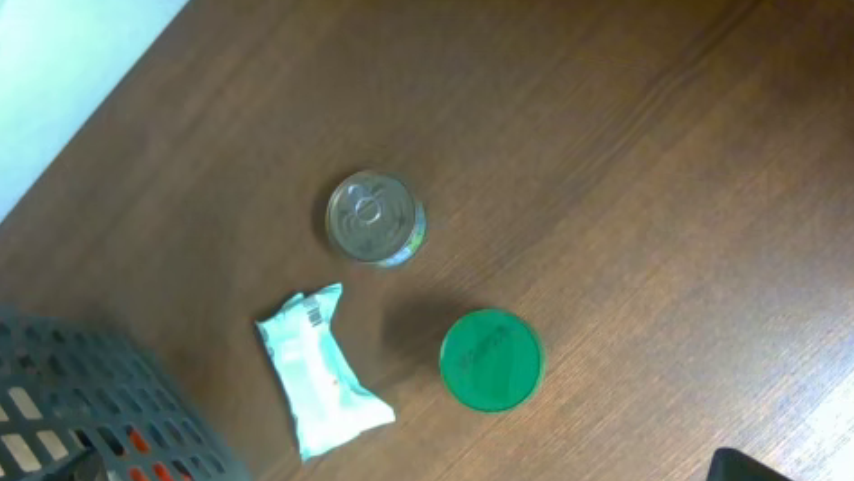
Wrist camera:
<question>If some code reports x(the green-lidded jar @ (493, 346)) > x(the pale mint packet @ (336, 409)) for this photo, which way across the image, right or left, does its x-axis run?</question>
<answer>right</answer>
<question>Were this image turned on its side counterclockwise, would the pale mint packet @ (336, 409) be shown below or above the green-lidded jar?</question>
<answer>below</answer>
